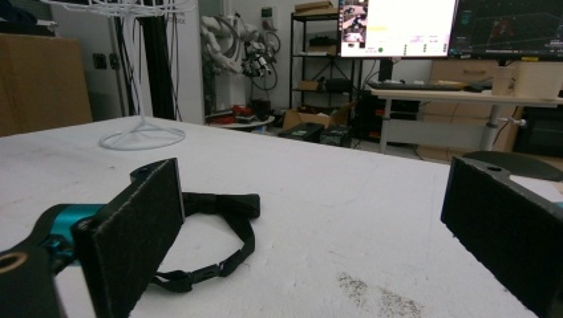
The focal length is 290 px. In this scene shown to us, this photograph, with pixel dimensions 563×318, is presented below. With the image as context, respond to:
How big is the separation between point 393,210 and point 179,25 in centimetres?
219.6

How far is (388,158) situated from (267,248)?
26.7 cm

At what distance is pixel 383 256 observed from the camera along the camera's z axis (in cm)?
20.5

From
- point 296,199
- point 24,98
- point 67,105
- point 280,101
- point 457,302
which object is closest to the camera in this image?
point 457,302

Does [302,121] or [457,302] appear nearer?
[457,302]

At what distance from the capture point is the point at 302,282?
18.0cm

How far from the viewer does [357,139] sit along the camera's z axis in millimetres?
2800

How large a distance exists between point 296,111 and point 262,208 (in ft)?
7.972

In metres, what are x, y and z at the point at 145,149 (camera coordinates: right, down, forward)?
(-0.210, -0.016, 0.444)

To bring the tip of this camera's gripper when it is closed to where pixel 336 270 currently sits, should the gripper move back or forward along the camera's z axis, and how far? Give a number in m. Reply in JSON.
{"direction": "forward", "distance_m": 0.078}

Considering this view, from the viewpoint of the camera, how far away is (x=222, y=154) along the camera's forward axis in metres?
0.423

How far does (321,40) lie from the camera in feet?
9.663

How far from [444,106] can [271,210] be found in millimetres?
2344

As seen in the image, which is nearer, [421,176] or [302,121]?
[421,176]

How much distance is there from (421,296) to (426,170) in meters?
0.234

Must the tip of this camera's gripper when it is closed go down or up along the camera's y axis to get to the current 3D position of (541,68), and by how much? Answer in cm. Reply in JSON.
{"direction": "up", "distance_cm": 37.4}

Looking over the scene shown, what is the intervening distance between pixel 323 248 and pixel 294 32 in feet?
10.735

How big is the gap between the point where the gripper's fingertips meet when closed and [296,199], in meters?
0.180

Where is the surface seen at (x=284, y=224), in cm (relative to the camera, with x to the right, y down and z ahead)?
(0.3, 5.5, 24.4)

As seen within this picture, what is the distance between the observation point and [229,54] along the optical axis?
2812 mm

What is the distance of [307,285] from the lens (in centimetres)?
17.7

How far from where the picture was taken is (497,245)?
0.247ft

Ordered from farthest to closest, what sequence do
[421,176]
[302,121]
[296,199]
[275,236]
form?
[302,121] → [421,176] → [296,199] → [275,236]

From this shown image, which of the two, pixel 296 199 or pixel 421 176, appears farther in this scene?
pixel 421 176

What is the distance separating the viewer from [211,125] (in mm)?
2893

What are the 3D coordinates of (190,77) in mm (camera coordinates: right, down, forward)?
(-695, -630, 2207)

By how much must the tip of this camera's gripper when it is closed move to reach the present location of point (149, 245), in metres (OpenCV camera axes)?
(-0.042, 0.014, -0.040)
